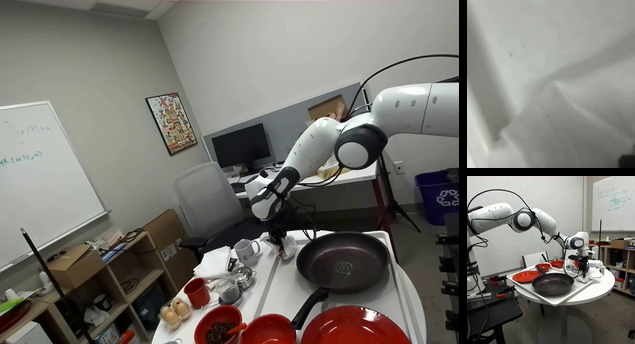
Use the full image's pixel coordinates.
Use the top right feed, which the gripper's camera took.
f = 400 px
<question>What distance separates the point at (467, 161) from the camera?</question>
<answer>22.2 cm</answer>
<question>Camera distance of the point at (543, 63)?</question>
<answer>20.2 cm</answer>
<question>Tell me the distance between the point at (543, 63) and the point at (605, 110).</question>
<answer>5.0 cm</answer>
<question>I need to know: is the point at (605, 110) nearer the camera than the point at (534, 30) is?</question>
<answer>Yes</answer>
